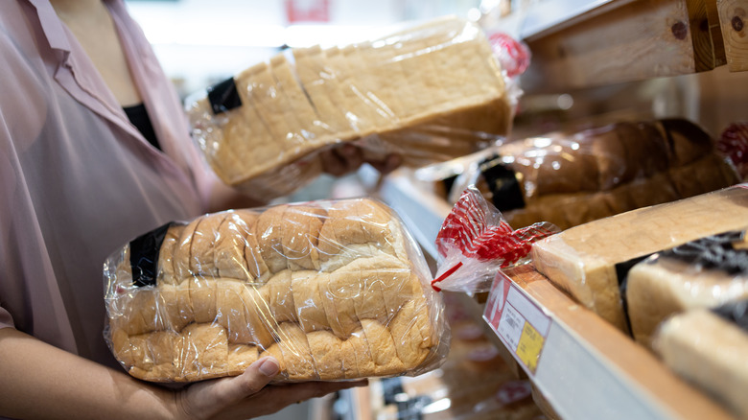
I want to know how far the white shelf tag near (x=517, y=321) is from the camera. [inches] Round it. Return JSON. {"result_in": 14}
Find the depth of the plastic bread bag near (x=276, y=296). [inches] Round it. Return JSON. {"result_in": 17}
